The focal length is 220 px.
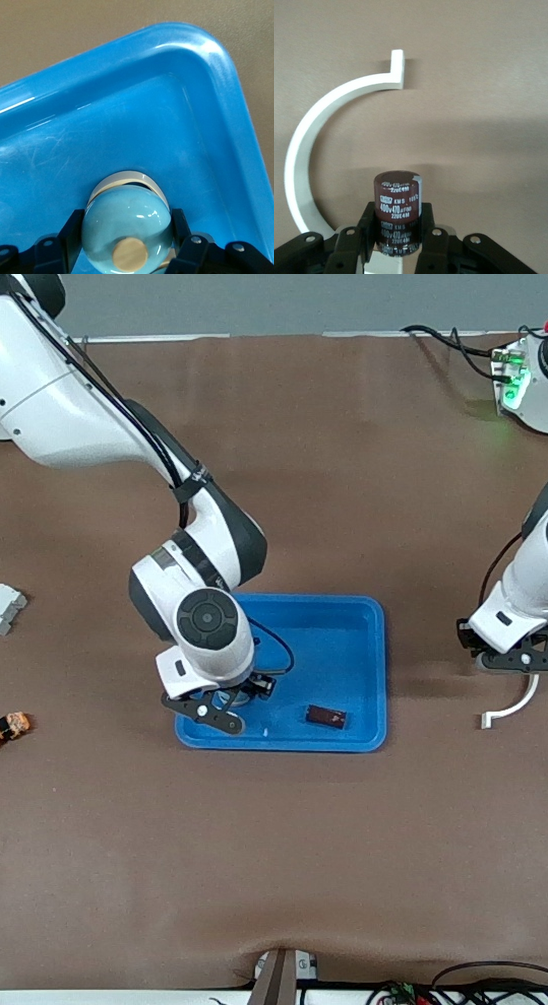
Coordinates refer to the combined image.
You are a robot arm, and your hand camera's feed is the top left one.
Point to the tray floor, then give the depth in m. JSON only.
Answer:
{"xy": [130, 125], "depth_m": 0.151}

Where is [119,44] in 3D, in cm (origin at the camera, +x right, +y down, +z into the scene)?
(-0.9, -4.5, 10.9)

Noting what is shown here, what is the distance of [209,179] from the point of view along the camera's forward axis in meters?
0.157

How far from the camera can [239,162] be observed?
124 millimetres

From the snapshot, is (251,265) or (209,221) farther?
(209,221)

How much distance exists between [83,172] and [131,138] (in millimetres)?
41

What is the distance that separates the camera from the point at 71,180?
6.23 inches

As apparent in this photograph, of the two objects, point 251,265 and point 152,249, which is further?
point 152,249

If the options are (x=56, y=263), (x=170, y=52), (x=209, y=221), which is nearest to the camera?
(x=56, y=263)

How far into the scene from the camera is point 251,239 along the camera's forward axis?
0.146 meters

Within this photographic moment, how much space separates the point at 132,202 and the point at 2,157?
0.097m

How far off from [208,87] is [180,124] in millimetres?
35

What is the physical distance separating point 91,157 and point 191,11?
0.385 feet

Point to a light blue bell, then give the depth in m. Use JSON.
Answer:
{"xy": [126, 229], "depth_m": 0.125}

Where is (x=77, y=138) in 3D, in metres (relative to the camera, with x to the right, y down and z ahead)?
(-0.041, 0.001, 0.153)

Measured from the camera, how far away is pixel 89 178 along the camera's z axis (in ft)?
0.518

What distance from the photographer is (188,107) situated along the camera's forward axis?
0.148m

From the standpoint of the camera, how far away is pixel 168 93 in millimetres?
146

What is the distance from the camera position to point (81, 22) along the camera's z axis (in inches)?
5.60
